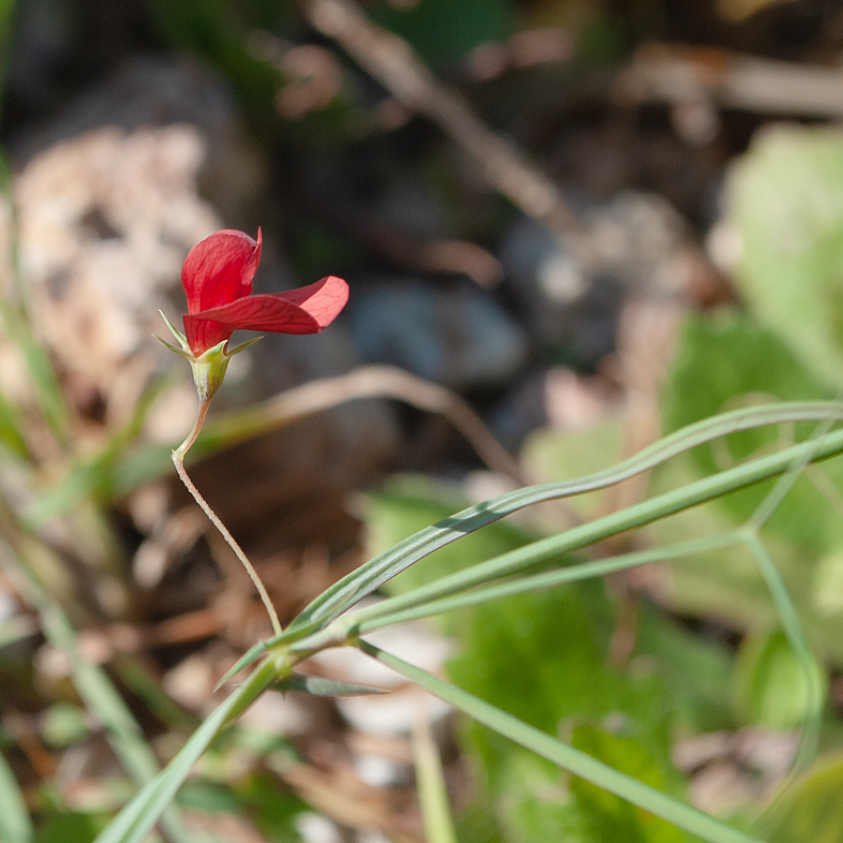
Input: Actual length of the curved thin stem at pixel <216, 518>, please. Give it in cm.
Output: 1.8
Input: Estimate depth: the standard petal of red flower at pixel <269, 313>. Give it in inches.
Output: 3.9
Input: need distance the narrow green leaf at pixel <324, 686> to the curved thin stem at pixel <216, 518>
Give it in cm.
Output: 1.5
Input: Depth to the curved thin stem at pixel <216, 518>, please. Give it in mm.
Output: 103
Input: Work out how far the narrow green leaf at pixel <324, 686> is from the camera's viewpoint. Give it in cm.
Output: 10.6
